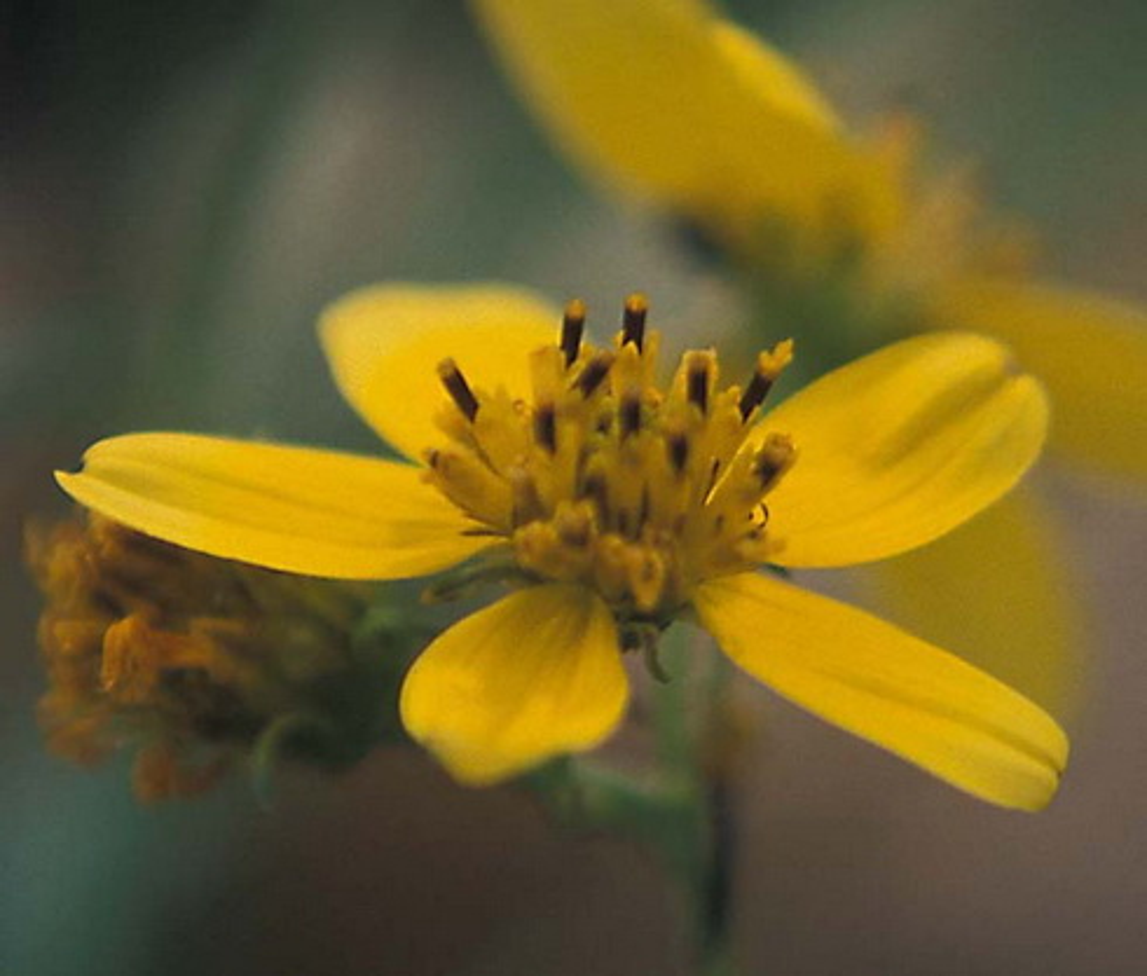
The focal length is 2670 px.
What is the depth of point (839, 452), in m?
0.09
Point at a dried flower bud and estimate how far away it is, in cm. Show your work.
Location: (204, 658)
Opposite edges: (40, 621), (392, 705)
Apparent size = sqrt((392 - 40)^2 + (705 - 621)^2) = 362 px
Physical size ≈ 1.1 cm
Distance from the camera = focal length * physical size / apparent size = 2670 * 1.1 / 362 = 8.1 cm
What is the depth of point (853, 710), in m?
0.08
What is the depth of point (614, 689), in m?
0.08
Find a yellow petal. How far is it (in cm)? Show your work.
Location: (272, 504)
Opposite edges: (57, 476), (488, 541)
Apparent size = sqrt((488 - 57)^2 + (541 - 476)^2) = 436 px
Physical size ≈ 1.3 cm
Distance from the camera = focal length * physical size / apparent size = 2670 * 1.3 / 436 = 8.0 cm
